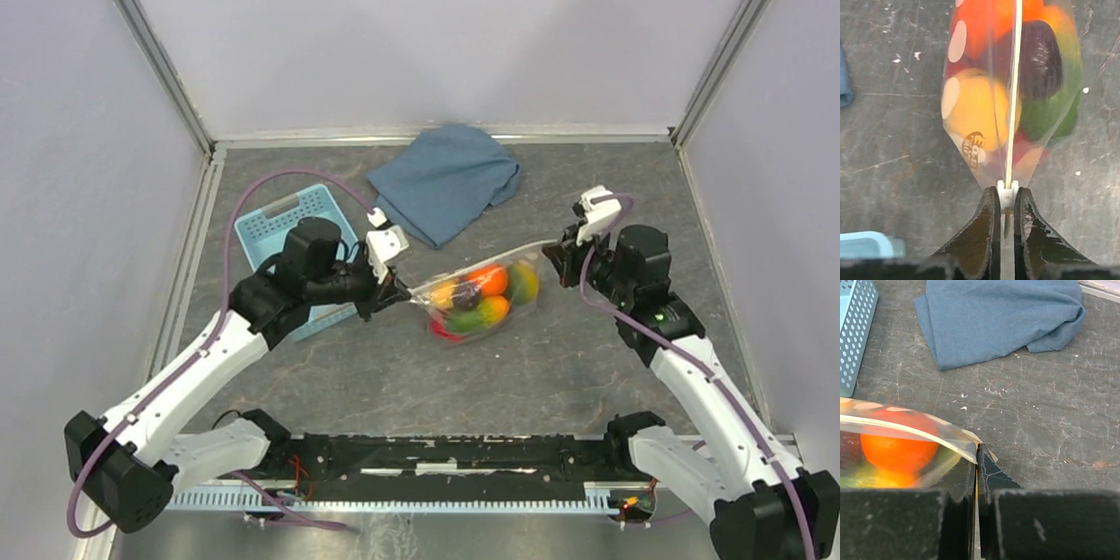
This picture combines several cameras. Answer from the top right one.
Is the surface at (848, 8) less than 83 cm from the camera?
Yes.
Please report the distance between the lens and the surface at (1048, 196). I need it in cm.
35.6 cm.
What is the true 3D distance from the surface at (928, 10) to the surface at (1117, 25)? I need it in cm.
23.0 cm.
